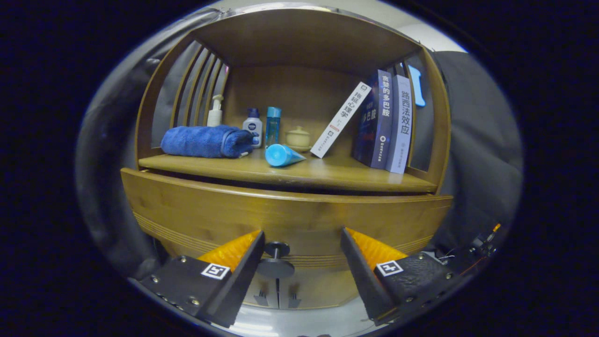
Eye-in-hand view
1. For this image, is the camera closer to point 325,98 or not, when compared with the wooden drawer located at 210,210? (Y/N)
N.
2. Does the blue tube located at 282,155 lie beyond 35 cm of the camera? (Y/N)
N.
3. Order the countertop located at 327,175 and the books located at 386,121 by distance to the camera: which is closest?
countertop
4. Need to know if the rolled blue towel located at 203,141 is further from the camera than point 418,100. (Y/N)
N.
